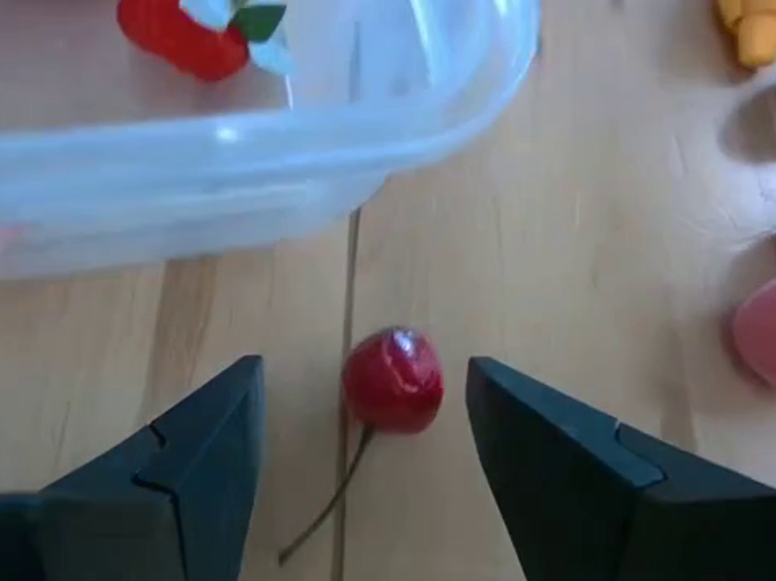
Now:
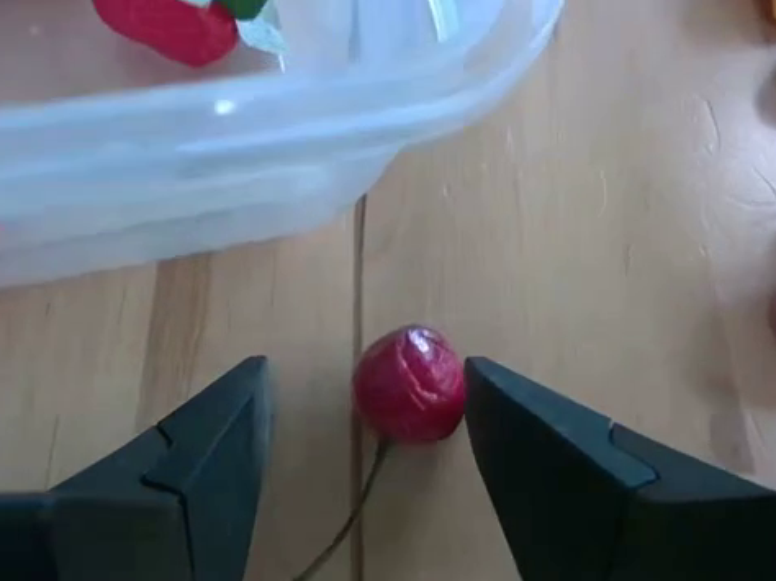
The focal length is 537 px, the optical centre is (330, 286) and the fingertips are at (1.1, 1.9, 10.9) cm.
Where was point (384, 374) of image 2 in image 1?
[370, 370]
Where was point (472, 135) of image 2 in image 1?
[458, 155]
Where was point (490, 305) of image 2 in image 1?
[469, 310]
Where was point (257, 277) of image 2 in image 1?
[258, 278]
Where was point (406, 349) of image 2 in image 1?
[391, 347]
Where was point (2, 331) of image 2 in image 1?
[21, 320]
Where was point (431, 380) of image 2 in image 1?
[412, 375]
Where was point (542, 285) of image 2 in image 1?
[518, 294]
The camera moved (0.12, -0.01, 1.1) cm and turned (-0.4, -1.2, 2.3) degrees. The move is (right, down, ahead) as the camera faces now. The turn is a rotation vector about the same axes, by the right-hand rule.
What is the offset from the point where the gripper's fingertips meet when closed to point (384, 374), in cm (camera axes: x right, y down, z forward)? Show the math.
In image 1: (370, 370)
Lens distortion: small
Corrected for the turn = (370, 370) rotated by (0.4, 1.2, -2.3) degrees = (385, 364)
Disparity in y = 364 − 374 = -10 px
Pixels from centre = 364 − 286 = 78 px
Depth = (focal length × move down − pixels from centre × move ahead) / disparity = (537 × (-0.01) − 78 × 1.1) / (-10) = (-5.37 − 85.8) / (-10) = -91.17 / (-10) = 9.1 cm
Right of the camera = (x − centre x) × depth / focal length = (384 − 330) × 9.1 / 537 = 0.9 cm
Down from the camera = (y − centre y) × depth / focal length = (374 − 286) × 9.1 / 537 = 1.5 cm
Offset = (right, down, depth) − fingertips = (0.9, 1.5, 9.1) − (1.1, 1.9, 10.9) = (-0.2, -0.4, -1.8) cm
Between the fingers? yes
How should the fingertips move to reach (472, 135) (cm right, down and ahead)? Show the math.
In image 1: (458, 155)
Lens distortion: small, but the parallax is too slight for a reliable depth
Estimated depth ≈ 13.5 cm
Right of the camera = (x − centre x) × depth / focal length = (472 − 330) × 13.5 / 537 = 3.6 cm
Down from the camera = (y − centre y) × depth / focal length = (135 − 286) × 13.5 / 537 = -3.8 cm
Offset = (right, down, depth) − fingertips = (3.6, -3.8, 13.5) − (1.1, 1.9, 10.9) = (2.5, -5.7, 2.6) cm
Between the fingers? no
